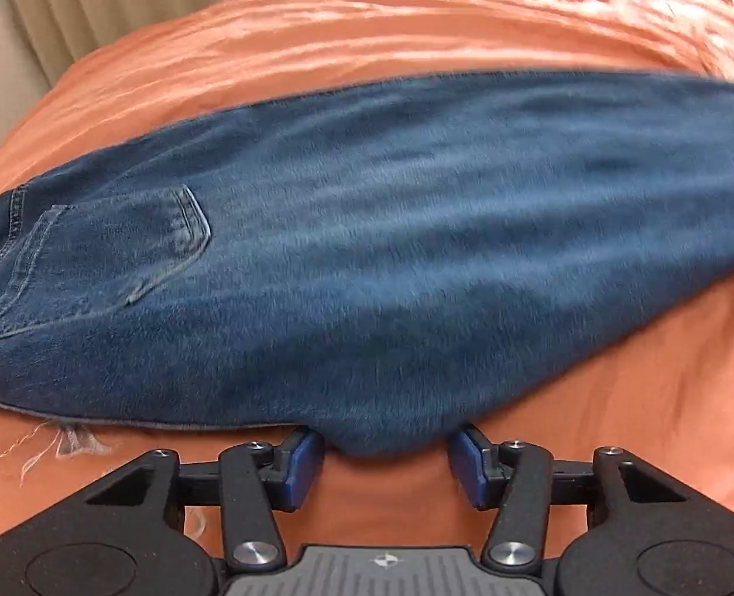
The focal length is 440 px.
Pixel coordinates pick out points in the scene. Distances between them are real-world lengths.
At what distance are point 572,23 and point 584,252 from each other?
0.45m

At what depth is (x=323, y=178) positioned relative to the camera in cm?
25.3

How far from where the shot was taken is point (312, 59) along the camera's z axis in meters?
0.41

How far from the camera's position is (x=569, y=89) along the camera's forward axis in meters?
0.30

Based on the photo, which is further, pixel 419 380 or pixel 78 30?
pixel 78 30

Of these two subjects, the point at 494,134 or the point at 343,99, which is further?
the point at 343,99

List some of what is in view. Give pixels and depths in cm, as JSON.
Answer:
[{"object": "orange bedsheet", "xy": [676, 400], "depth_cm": 13.3}]

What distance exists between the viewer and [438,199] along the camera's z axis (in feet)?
0.74

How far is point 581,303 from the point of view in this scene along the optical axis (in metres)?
0.16

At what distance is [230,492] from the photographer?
0.255 ft

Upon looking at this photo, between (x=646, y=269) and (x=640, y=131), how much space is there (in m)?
0.17

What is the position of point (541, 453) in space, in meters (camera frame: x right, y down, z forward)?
(0.042, 0.037, 0.094)

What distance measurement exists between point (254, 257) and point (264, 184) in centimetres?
7.4

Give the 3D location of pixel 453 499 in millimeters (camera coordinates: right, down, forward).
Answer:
(29, 66, 132)

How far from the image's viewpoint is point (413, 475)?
0.14 meters

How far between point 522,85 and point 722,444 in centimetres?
30.1

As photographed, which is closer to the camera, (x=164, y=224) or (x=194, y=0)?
(x=164, y=224)

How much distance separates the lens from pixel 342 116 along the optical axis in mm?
296
